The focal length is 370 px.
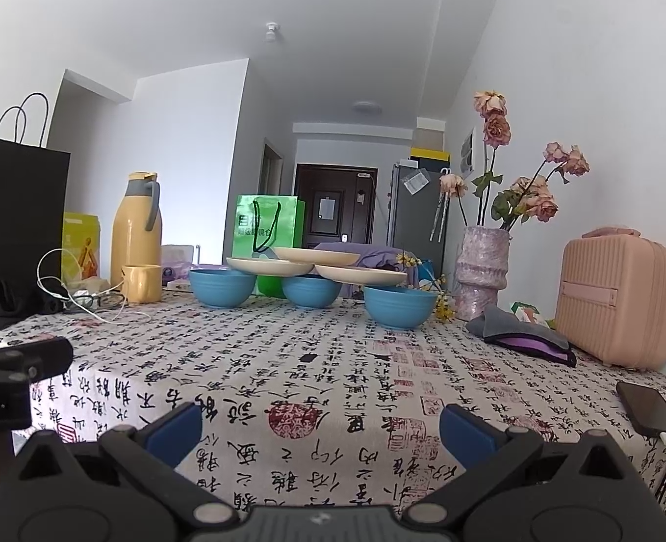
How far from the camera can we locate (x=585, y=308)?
1.952 ft

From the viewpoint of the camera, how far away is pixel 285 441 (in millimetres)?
272

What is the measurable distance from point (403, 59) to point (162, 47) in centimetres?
220.0

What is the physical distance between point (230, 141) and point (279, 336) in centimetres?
299.5

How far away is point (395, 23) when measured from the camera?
2.295 meters

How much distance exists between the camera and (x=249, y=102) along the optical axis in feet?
10.790

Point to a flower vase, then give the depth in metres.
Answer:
(481, 273), 0.837 metres

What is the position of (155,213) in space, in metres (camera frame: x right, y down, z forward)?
(-0.431, -0.153, 0.818)

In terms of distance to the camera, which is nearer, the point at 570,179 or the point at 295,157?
the point at 570,179

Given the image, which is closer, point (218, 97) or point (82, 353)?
point (82, 353)

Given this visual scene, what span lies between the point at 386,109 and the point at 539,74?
312.7cm

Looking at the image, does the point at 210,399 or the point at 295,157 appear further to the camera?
the point at 295,157

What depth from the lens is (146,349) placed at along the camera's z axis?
15.49 inches

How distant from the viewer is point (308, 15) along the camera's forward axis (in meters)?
2.323

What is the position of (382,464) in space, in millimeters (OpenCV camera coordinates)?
(41, 151, 258)

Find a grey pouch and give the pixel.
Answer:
[520, 332]

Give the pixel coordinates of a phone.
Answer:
[650, 410]

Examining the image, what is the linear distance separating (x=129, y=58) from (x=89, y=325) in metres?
3.626

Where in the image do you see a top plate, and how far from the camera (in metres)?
(317, 257), 0.756 metres

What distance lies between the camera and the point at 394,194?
11.319 ft

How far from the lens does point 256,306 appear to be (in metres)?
0.770

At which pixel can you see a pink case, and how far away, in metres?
(618, 300), 0.474 metres
